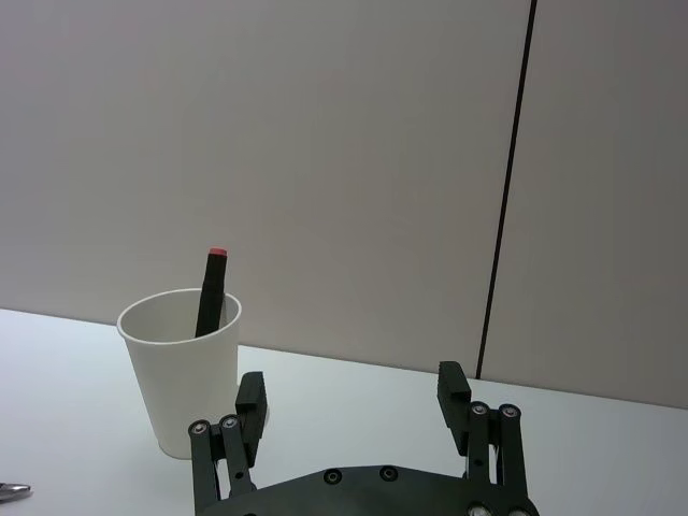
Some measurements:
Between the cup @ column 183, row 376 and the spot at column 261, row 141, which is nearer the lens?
cup @ column 183, row 376
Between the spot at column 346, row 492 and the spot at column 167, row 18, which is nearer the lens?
spot at column 346, row 492
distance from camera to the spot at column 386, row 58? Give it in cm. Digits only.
35.5
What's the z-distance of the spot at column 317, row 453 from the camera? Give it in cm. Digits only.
34.3
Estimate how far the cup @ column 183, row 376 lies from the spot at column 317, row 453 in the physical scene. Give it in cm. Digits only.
12.9
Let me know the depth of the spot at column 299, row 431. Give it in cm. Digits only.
36.5
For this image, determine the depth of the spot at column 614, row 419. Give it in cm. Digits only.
36.5
